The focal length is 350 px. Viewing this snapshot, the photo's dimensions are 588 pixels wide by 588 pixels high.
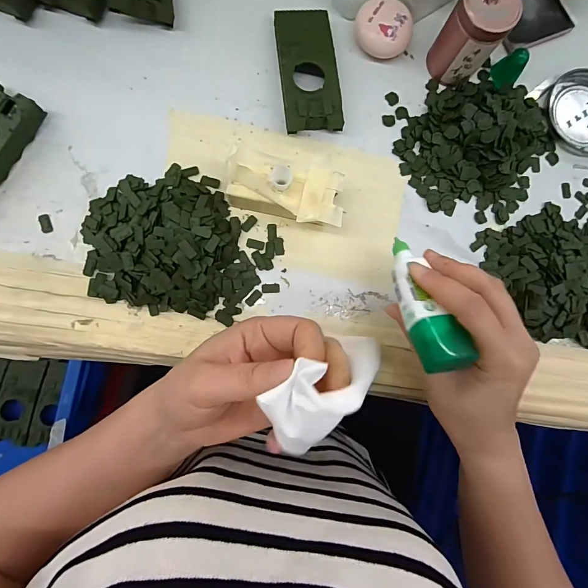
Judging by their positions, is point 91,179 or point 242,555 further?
point 91,179

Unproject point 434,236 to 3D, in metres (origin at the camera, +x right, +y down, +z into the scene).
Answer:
(0.121, -0.050, 0.289)

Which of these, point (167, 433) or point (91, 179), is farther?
point (91, 179)

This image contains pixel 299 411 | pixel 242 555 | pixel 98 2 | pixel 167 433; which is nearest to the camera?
pixel 299 411

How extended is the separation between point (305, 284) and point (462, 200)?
0.509ft

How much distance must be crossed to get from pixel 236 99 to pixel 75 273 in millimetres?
188

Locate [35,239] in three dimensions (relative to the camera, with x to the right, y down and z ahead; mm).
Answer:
(-195, -43, 277)

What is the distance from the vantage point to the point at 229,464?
26.2cm

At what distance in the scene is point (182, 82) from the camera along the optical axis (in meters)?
0.29

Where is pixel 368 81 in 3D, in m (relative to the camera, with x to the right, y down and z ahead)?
(0.066, -0.186, 0.292)

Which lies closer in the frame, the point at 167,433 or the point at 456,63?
the point at 167,433

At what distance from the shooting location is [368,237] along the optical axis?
28.9cm

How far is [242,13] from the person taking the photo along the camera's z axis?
0.947 ft

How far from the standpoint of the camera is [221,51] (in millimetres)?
289

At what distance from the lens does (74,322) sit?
0.893 ft

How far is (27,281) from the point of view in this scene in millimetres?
271

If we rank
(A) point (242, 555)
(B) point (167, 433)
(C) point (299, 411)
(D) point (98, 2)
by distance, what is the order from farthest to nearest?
(D) point (98, 2) → (B) point (167, 433) → (A) point (242, 555) → (C) point (299, 411)

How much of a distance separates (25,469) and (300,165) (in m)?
0.30

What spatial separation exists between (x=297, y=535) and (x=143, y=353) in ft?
0.54

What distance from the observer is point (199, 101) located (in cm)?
28.9

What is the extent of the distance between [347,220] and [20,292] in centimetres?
25.3

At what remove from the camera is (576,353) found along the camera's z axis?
0.28 m

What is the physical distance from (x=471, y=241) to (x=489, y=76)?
0.16m
